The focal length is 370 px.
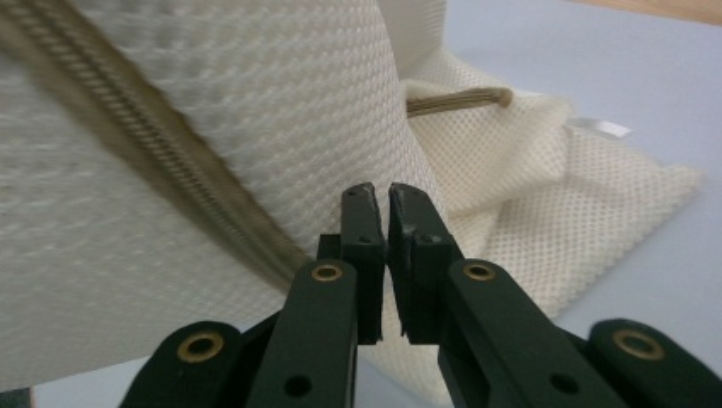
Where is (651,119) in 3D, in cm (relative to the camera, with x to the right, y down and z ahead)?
(18.8, -5.5, 23.6)

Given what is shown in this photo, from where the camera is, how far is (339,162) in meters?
0.117

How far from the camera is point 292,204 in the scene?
0.329 ft

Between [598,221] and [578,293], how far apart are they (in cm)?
4.3

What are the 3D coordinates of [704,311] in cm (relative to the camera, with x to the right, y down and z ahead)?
(15.5, 4.8, 16.5)

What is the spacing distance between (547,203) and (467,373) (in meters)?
0.174

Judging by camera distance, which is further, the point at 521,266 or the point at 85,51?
the point at 521,266

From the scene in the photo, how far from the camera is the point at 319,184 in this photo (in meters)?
0.110

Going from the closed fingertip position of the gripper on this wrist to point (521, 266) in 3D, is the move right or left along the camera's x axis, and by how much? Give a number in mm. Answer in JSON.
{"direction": "right", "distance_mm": 79}

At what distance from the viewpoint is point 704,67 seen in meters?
0.250

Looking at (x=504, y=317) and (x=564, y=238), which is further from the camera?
(x=564, y=238)

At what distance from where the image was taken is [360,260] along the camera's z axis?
0.265 feet

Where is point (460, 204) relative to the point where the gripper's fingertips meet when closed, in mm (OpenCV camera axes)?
(52, -8, 111)

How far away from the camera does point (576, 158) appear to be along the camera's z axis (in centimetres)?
22.2

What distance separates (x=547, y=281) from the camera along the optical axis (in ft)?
0.629

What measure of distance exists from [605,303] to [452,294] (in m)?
0.155

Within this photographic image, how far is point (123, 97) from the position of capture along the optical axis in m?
0.081

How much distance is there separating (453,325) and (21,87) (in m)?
0.101

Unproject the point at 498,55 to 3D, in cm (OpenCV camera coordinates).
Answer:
(12.2, -13.2, 32.5)

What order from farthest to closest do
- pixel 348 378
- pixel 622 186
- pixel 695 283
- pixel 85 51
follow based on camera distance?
pixel 622 186, pixel 695 283, pixel 85 51, pixel 348 378

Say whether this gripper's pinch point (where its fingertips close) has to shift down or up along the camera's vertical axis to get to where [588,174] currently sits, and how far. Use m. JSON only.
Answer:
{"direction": "up", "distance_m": 0.026}

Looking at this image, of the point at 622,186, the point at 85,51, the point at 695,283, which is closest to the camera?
the point at 85,51

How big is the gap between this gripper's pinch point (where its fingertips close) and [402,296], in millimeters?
29

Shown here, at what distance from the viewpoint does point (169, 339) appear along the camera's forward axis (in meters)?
0.060

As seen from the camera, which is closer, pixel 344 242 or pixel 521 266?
pixel 344 242

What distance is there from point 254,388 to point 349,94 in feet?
0.285
